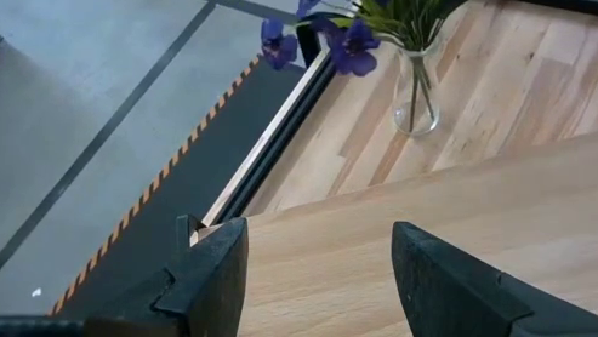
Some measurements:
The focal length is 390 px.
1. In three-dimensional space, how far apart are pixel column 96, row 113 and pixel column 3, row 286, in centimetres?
87.7
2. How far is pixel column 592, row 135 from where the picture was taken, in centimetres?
31.3
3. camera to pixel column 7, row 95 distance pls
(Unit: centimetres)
217.6
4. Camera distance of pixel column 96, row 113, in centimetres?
194.1
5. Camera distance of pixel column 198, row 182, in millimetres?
1593
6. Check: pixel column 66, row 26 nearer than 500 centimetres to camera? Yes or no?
Yes.
